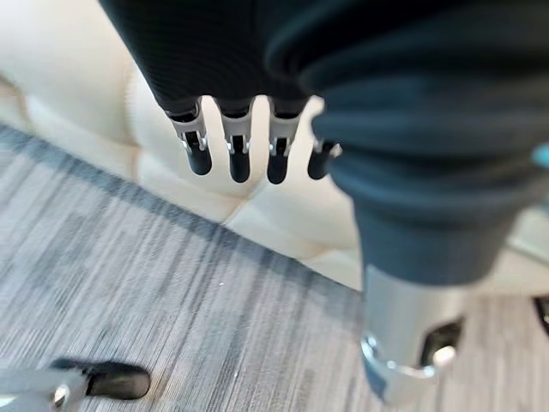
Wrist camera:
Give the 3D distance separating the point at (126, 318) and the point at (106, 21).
50.5 cm

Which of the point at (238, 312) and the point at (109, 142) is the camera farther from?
the point at (238, 312)

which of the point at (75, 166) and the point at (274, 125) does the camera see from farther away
the point at (75, 166)

